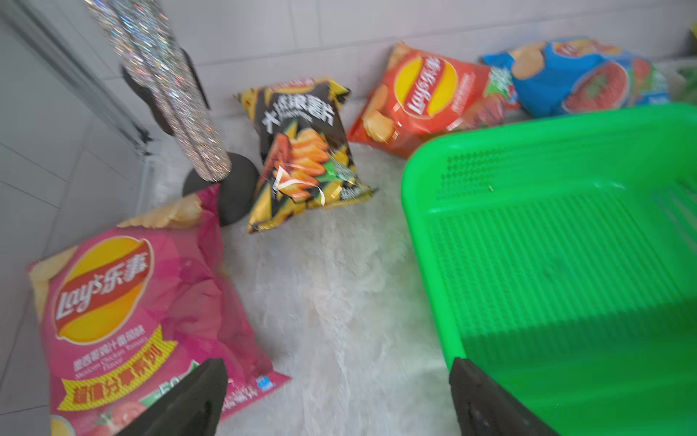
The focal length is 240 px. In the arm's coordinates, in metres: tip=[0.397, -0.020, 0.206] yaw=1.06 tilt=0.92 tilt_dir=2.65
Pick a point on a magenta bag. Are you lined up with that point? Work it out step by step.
Magenta bag: pixel (143, 302)
Going straight down, the gripper lands at: (345, 357)
Error right in the picture ≈ -0.173 m
Error up in the picture ≈ 0.042 m
Picture right, in the arm's axes = (cos(yaw), sin(yaw)) = (cos(1.06), sin(1.06)) = (0.489, 0.872)
Picture up, in the arm's axes = (-sin(yaw), cos(yaw)) = (-0.872, 0.489)
Move = error right × picture right + error up × picture up = -0.173 × (0.489, 0.872) + 0.042 × (-0.872, 0.489) = (-0.121, -0.130) m
Target = tip + move = (0.397, -0.020) + (-0.121, -0.130) = (0.276, -0.150) m
Distance to move = √((-0.121)² + (-0.130)²) = 0.178 m
Lined up (within 0.02 m)? 0.178 ≥ 0.02, so no
